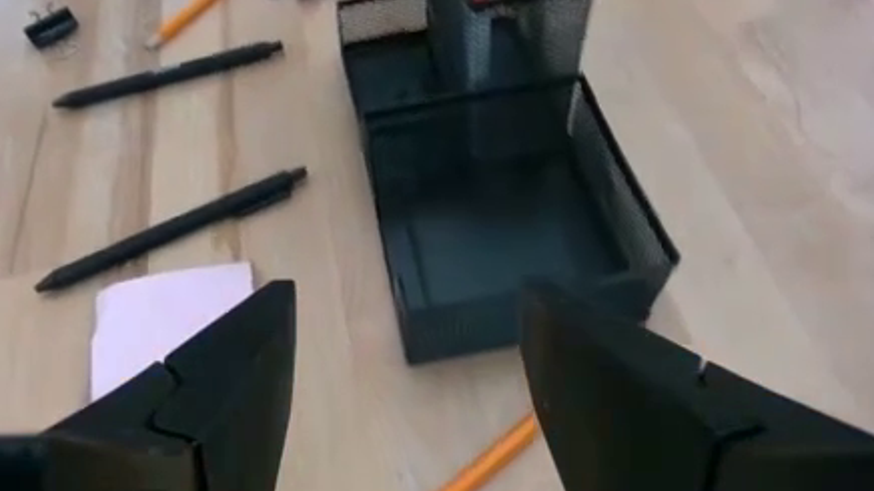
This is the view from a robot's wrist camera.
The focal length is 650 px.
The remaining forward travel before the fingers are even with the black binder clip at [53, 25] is 35.5 cm.
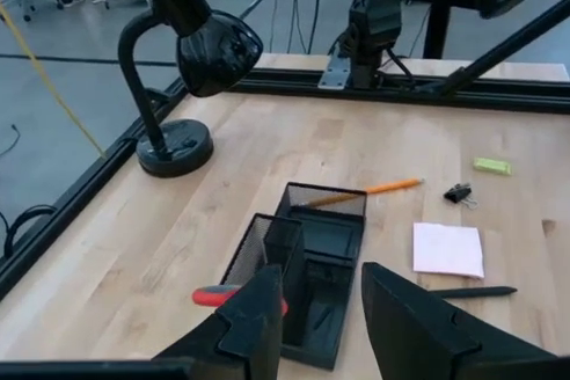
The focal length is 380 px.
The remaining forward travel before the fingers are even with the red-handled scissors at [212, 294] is 12.9 cm.
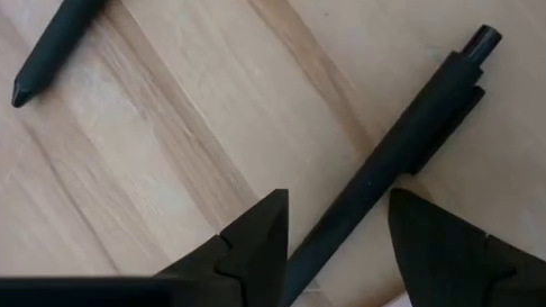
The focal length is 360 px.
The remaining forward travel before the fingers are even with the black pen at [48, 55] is 3.2 cm.
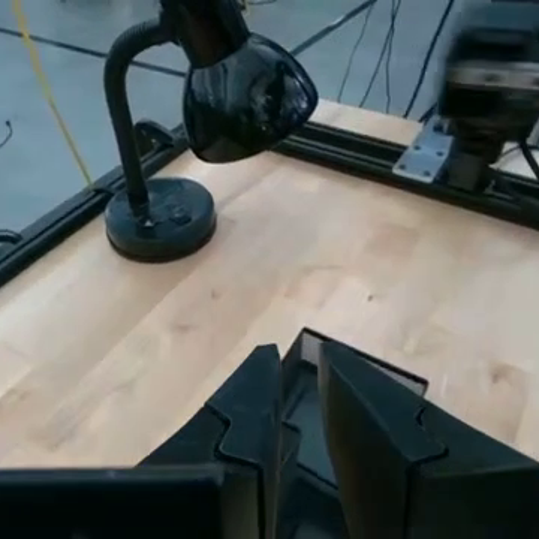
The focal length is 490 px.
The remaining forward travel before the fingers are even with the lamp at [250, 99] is 34.1 cm.
